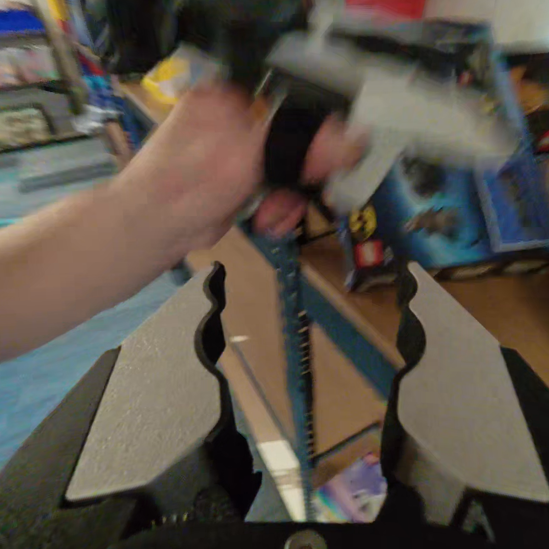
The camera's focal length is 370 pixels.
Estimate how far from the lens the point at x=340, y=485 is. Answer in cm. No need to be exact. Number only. 65
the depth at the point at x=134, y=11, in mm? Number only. 176
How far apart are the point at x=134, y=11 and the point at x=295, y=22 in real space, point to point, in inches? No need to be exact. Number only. 3
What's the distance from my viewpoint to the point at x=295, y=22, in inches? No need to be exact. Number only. 7
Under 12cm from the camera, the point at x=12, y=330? No
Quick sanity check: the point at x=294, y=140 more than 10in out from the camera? No
